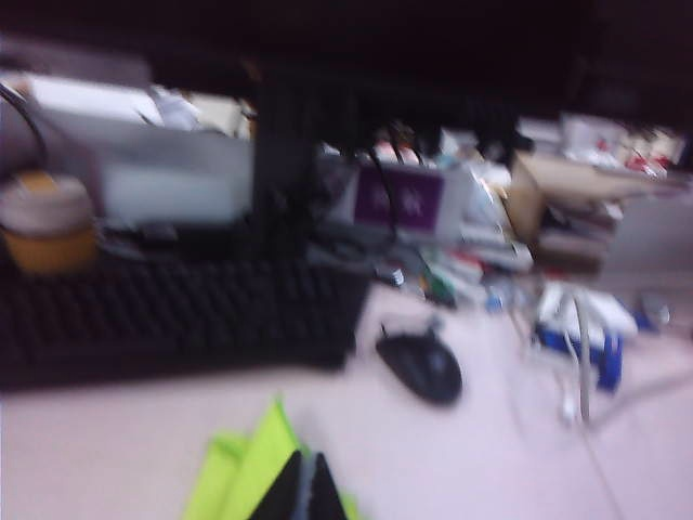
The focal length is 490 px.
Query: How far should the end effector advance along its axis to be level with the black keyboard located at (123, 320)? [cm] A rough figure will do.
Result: 31
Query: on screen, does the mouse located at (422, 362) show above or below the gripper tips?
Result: above
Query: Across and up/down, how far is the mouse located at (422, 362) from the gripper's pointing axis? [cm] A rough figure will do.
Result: right: 7; down: 24
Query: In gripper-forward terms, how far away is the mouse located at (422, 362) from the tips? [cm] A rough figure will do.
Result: 31
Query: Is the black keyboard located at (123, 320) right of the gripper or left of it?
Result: left
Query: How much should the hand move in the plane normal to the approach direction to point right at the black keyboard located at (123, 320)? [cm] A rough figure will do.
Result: left: 21; down: 19
